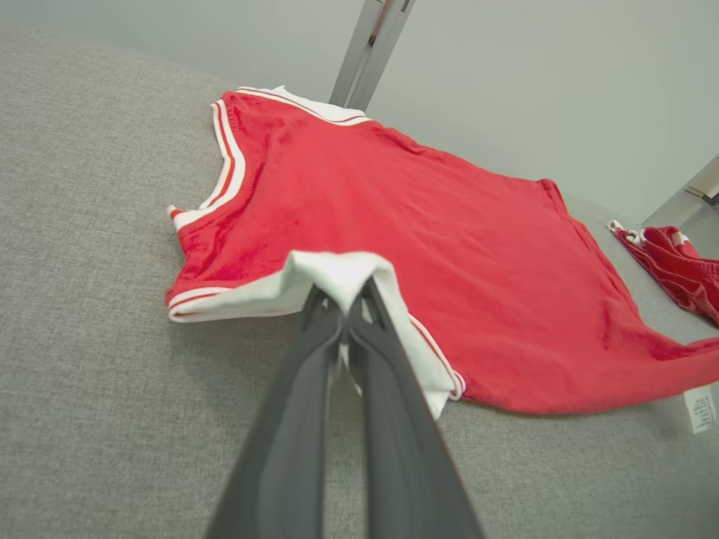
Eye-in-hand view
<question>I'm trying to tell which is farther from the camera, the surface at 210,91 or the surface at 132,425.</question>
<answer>The surface at 210,91.</answer>
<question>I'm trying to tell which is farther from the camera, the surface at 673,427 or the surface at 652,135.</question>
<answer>The surface at 652,135.</answer>
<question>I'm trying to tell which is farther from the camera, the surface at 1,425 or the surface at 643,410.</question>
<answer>The surface at 643,410.</answer>
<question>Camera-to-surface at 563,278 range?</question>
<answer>Approximately 357 mm.</answer>
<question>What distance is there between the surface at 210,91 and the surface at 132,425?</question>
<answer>Approximately 317 mm.</answer>
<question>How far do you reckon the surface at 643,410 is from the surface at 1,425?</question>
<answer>Approximately 390 mm.</answer>
